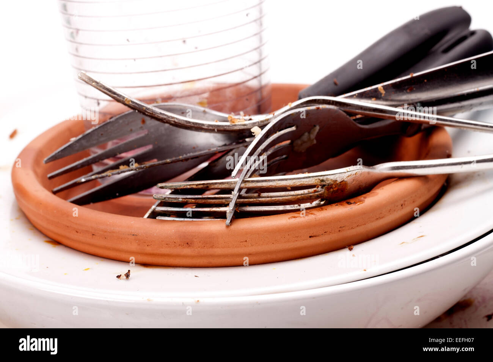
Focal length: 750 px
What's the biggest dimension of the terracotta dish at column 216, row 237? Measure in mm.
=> 133
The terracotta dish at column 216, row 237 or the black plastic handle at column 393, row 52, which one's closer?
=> terracotta dish
